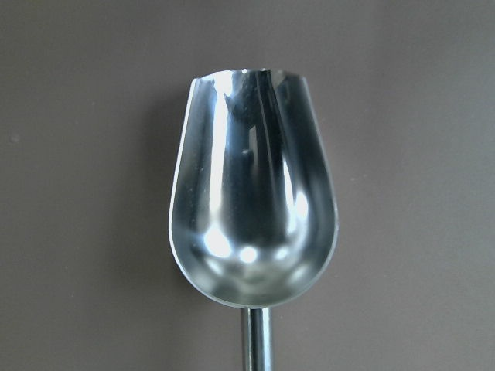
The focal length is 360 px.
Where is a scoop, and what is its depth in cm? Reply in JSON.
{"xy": [253, 223], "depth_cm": 22.0}
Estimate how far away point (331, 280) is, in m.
0.274
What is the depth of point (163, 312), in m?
0.276
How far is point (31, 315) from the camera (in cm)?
27.7
